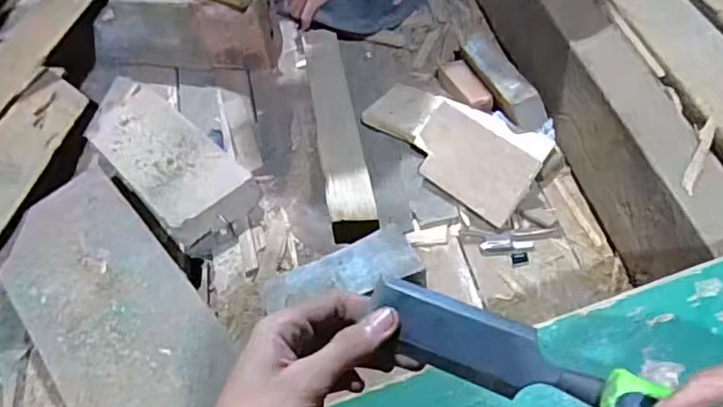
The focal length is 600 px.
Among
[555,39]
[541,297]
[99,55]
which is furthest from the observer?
[99,55]

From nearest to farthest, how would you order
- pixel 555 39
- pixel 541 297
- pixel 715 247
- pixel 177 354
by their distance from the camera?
pixel 715 247
pixel 177 354
pixel 541 297
pixel 555 39

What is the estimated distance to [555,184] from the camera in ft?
2.278

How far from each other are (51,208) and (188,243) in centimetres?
15.2

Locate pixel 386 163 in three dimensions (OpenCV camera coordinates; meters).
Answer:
(0.031, -0.049, 0.724)

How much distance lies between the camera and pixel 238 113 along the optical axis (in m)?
0.836

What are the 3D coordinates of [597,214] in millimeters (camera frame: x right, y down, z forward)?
(256, 12, 649)

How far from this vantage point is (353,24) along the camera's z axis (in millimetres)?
866

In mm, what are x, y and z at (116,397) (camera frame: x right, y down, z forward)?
(-209, 166, 510)

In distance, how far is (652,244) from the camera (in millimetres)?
554

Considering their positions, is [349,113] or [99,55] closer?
[349,113]

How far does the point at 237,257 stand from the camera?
690mm

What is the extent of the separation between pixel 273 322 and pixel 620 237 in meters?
0.429

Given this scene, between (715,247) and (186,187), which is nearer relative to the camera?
(715,247)

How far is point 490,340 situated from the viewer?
0.303m

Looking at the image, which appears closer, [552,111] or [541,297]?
[541,297]

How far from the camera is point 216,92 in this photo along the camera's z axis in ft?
2.834

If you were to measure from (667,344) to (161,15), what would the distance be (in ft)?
2.452

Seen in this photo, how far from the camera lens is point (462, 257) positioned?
0.650m

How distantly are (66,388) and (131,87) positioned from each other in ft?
1.655

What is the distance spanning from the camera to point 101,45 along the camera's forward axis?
91.7 centimetres

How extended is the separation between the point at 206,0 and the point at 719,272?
69.5 centimetres

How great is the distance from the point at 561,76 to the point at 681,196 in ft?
0.749
